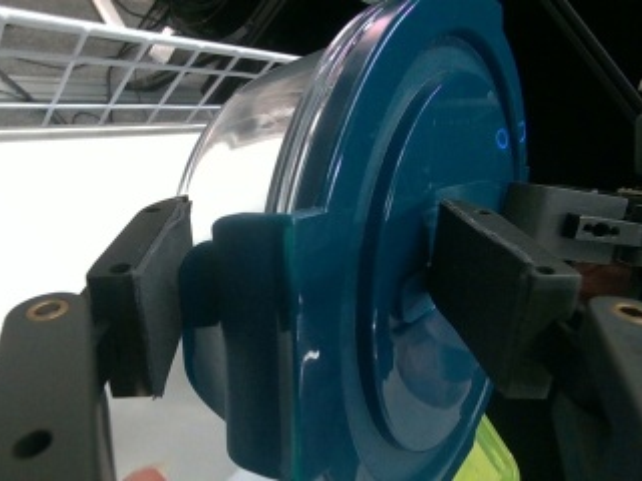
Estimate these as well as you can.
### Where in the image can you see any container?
(402, 201)

